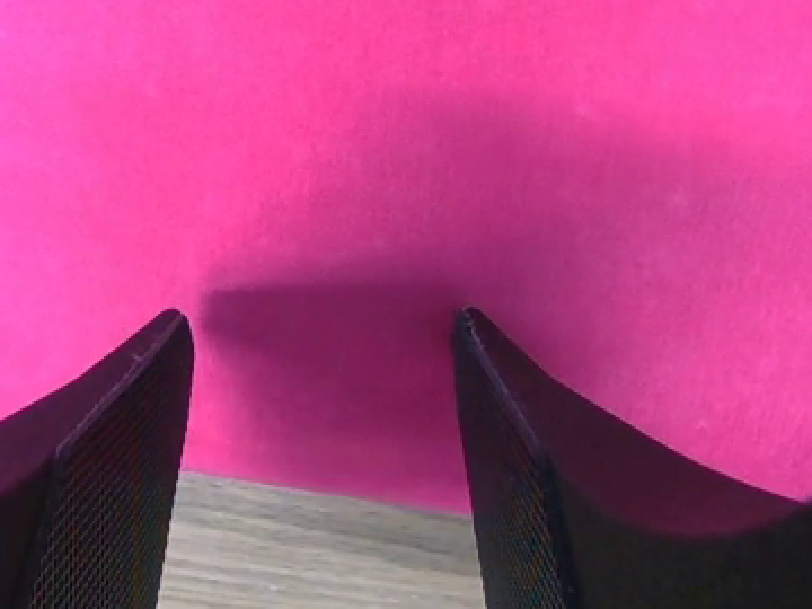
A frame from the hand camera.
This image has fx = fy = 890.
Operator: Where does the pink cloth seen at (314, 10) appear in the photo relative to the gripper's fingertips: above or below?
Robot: above
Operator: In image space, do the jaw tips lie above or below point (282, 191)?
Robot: below
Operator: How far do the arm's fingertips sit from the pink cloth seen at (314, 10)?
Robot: 0.052 meters
